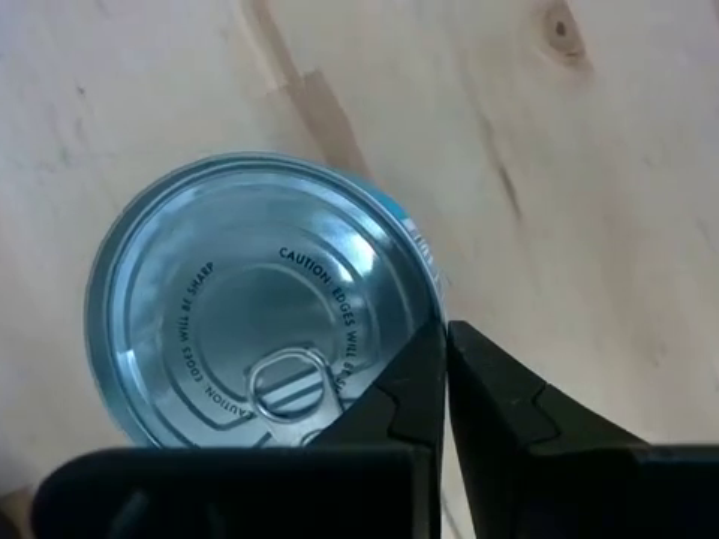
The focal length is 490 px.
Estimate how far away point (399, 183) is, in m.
0.14
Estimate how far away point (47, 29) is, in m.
0.14
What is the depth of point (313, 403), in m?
0.12
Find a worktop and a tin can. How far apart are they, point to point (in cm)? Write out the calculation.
Worktop: pixel (635, 180), depth ~ 12.7 cm
Tin can: pixel (262, 321), depth ~ 12.1 cm
Gap across the image ~ 10.2 cm
Depth gap = 12.7 - 12.1 = 0.6 cm
Distance = sqrt(gap across the image**2 + depth gap**2) = sqrt(10.2**2 + 0.6**2) = 10.2 cm
